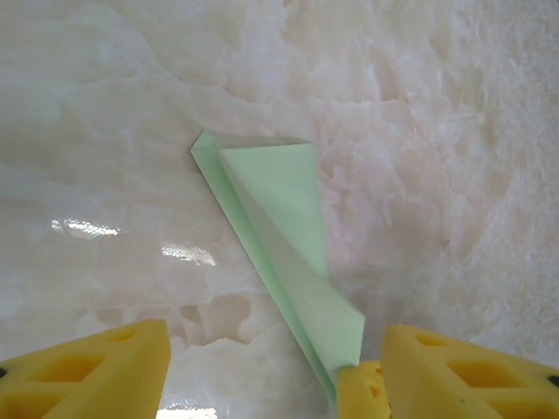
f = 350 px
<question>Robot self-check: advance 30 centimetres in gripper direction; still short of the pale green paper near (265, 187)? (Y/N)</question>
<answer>N.</answer>
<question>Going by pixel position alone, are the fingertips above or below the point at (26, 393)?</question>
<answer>Above.</answer>
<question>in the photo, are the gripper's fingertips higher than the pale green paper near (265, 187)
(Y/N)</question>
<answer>N.</answer>
